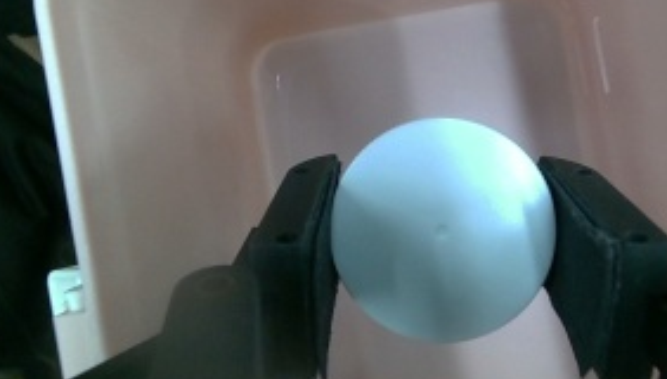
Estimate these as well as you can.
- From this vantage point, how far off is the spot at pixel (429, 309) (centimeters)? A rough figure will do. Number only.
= 8
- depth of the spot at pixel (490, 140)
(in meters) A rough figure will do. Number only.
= 0.08
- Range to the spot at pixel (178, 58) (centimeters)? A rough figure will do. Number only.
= 18
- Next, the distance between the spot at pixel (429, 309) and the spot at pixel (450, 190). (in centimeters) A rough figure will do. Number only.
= 2
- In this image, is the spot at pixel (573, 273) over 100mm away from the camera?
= no
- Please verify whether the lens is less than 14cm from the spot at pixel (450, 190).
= yes
